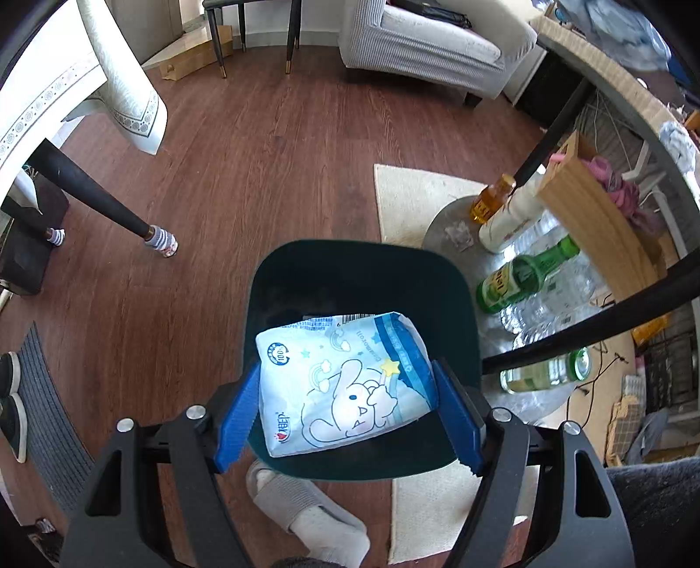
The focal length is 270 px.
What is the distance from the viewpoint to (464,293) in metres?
0.263

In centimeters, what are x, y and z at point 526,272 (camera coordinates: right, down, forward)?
(25.5, -2.4, 32.1)

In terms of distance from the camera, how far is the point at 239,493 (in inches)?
14.79

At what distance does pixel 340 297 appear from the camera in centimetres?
39.8

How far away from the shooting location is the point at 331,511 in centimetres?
36.0

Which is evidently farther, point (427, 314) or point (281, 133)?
point (281, 133)

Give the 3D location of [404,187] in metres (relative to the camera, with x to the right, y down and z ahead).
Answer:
(0.149, -0.270, 0.665)

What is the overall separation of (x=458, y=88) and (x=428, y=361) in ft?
3.863

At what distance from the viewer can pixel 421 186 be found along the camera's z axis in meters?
0.676

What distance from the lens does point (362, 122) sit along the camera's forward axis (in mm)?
757

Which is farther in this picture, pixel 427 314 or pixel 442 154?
pixel 442 154

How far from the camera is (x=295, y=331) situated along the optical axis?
4.73 inches

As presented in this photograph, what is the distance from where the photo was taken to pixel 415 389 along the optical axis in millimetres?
102

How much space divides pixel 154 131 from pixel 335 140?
55.8 cm

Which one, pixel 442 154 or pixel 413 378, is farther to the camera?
pixel 442 154

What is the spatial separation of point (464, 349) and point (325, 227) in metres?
0.426

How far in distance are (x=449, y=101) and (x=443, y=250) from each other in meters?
0.949

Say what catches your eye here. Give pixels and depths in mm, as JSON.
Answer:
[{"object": "light blue tissue pack", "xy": [344, 385], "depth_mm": 104}, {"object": "open dark green trash bin", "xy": [359, 271], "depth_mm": 315}]
